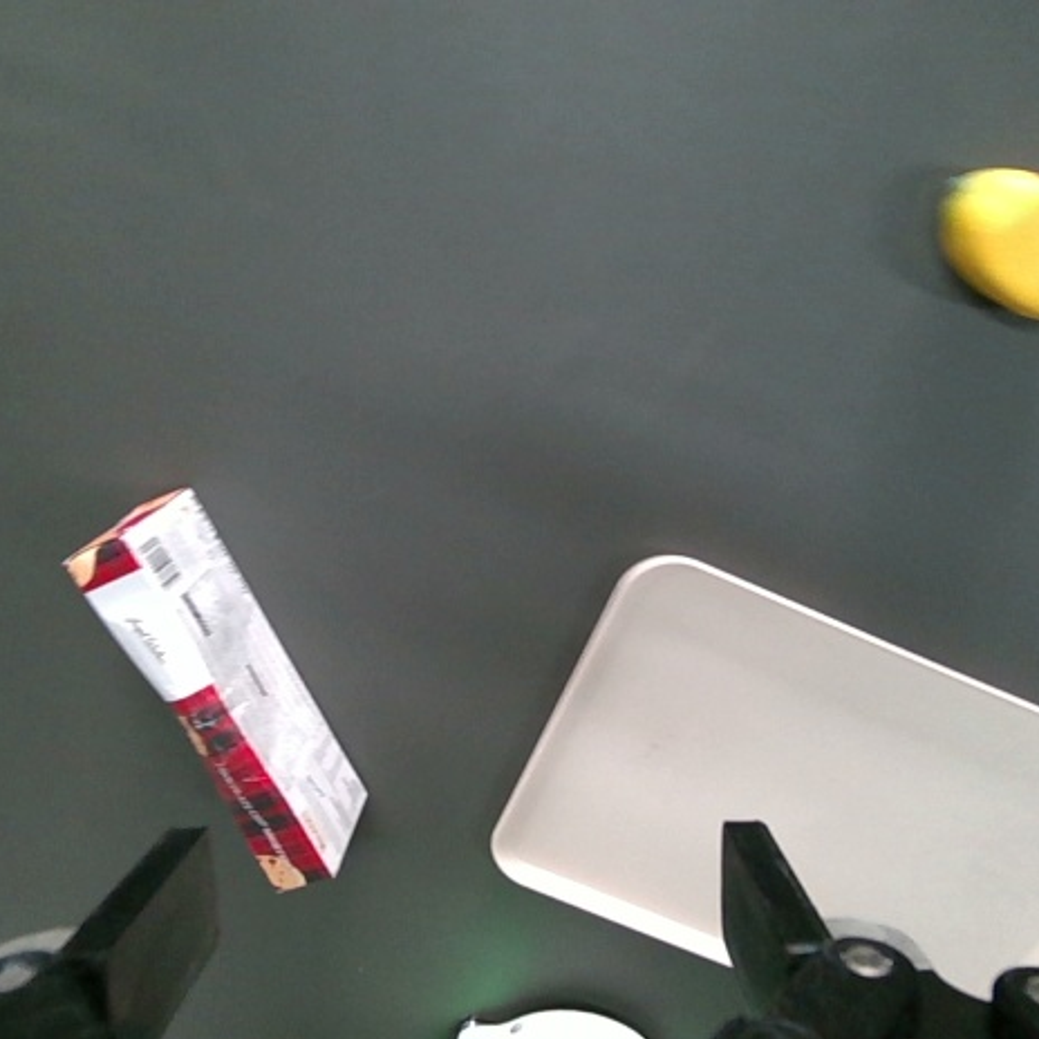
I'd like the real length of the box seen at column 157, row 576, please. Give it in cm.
23.9 centimeters
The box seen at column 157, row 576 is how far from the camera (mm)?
464 millimeters
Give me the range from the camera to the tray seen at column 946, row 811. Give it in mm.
550 millimeters
